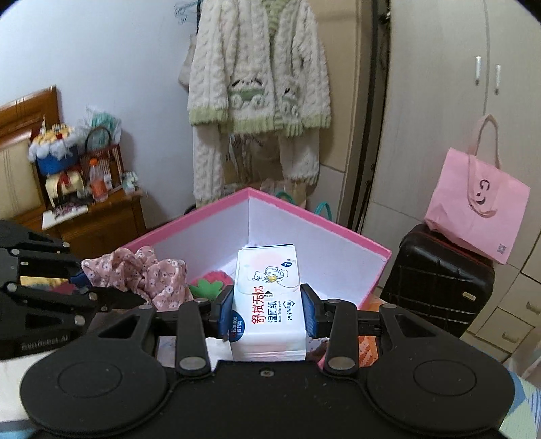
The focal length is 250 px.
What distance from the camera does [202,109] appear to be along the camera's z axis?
68.7cm

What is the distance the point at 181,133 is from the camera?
4.205ft

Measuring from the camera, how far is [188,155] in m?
1.38

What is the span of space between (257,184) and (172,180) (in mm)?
553

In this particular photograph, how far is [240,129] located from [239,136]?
1.749ft

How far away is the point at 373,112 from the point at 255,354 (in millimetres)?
959

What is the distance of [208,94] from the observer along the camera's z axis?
2.191 ft

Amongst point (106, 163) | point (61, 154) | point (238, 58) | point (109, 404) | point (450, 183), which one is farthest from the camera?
point (106, 163)

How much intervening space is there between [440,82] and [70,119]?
1.51m

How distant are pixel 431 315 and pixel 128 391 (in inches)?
33.79

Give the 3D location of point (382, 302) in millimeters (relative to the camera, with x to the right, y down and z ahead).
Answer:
(163, 94, 316)

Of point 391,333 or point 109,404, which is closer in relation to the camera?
point 109,404

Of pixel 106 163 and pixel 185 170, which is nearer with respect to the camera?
pixel 106 163

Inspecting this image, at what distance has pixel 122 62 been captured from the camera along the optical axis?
86.1 cm

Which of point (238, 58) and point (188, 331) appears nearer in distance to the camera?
point (188, 331)

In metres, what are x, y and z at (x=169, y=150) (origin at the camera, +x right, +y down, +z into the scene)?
(-0.542, -0.474, 1.287)

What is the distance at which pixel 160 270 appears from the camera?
194mm

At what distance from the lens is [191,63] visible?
1.02 meters

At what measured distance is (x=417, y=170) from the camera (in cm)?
74.0

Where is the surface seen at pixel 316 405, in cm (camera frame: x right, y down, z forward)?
(1.1, 3.5, 4.3)

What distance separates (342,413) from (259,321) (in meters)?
0.08

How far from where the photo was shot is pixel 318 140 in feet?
3.46

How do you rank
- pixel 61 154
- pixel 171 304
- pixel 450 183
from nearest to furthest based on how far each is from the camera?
pixel 171 304 < pixel 450 183 < pixel 61 154
